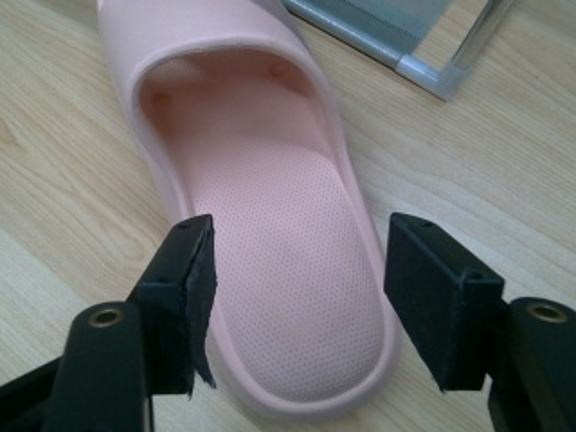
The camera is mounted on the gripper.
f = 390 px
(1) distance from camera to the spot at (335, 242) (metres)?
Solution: 0.170 metres.
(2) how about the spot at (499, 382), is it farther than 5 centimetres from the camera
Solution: Yes.
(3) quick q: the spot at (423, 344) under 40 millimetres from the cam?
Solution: No.
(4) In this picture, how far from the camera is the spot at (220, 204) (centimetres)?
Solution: 17.6 centimetres.
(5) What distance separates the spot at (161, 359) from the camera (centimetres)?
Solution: 6.8 centimetres.
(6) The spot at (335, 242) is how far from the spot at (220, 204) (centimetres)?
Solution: 5.4 centimetres.
